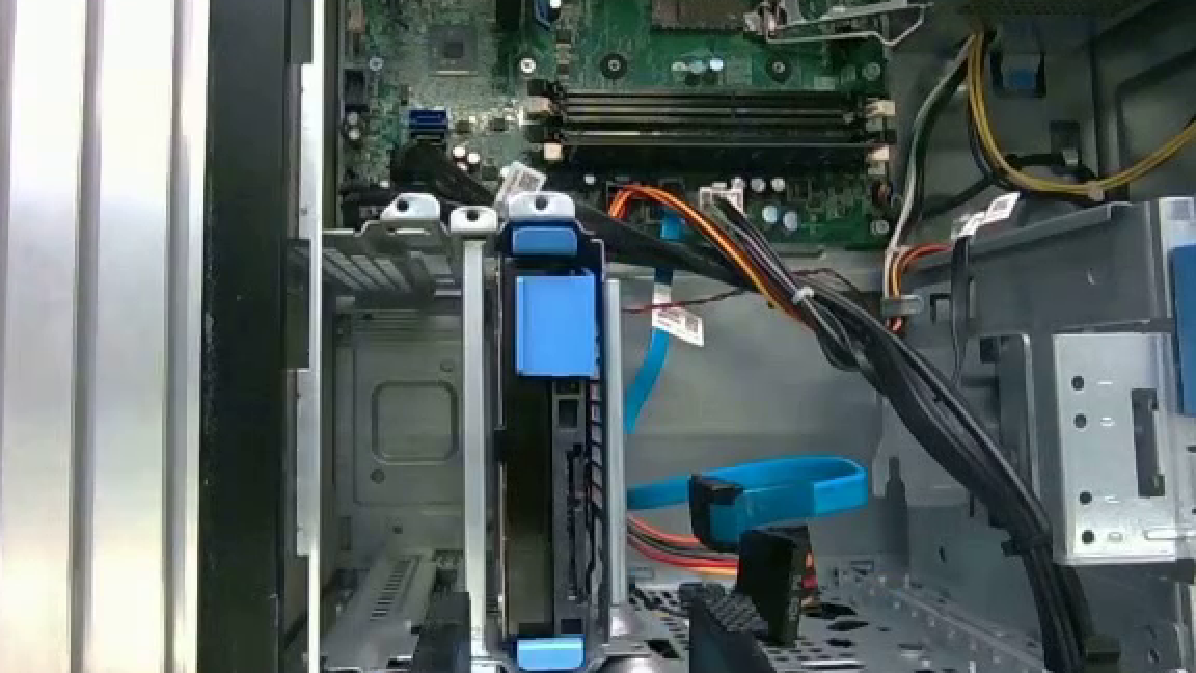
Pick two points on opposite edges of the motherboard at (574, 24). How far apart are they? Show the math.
Actual size ≈ 23.0 cm
Opposite edges: (343, 24), (860, 24)
Apparent size = 860 − 343 = 517 px
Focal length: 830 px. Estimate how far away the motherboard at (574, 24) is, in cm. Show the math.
Distance from the camera = focal length × actual size / apparent size = 830 × 23.0 / 517 = 36.9 cm
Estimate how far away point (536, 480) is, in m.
0.216
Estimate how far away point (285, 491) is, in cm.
19.4
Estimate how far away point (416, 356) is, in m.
0.366
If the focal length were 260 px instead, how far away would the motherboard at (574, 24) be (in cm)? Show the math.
Distance from the camera = focal length × actual size / apparent size = 260 × 23.0 / 517 = 11.6 cm
